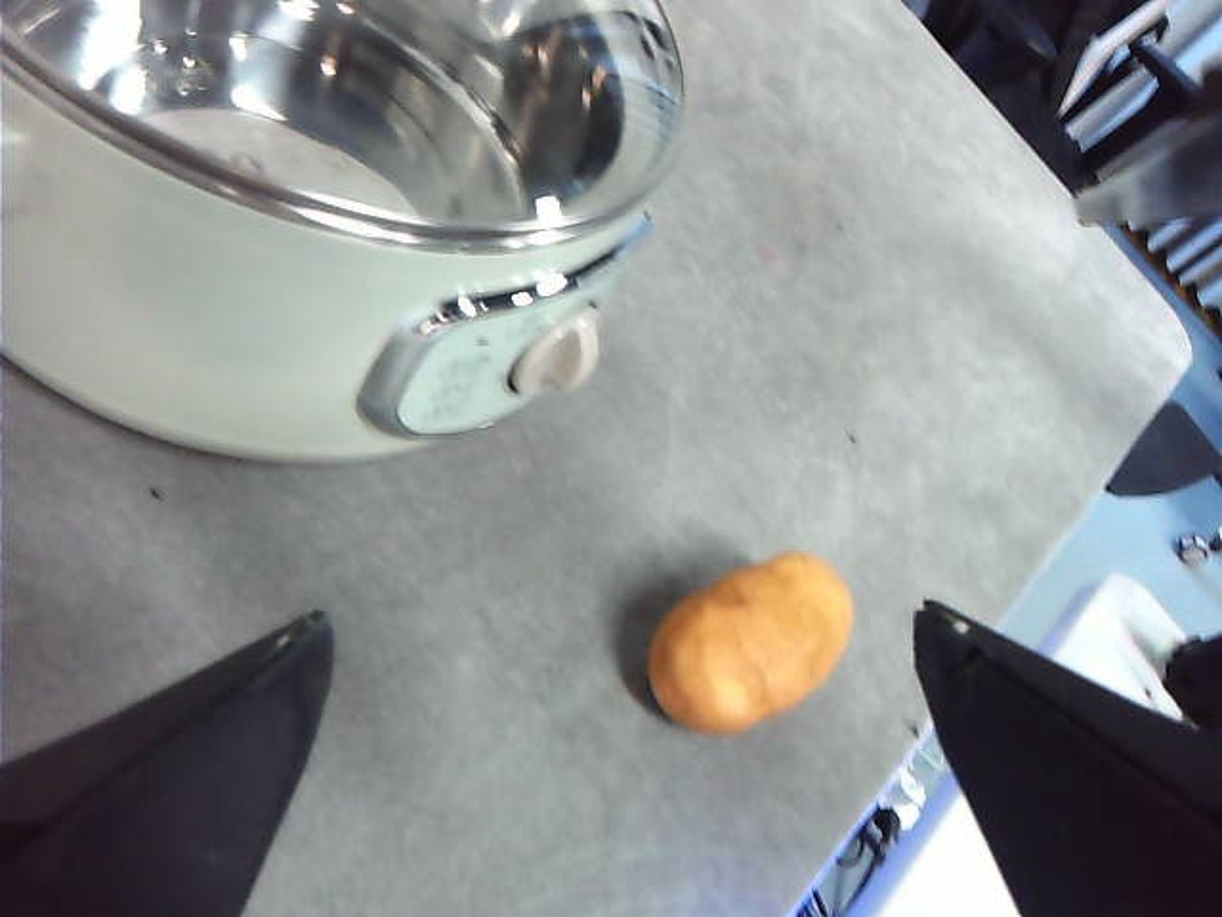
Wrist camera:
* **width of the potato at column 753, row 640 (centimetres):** 5.6
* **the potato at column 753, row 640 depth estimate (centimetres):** 33.2
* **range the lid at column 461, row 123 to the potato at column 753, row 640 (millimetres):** 262
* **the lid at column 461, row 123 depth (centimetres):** 39.5
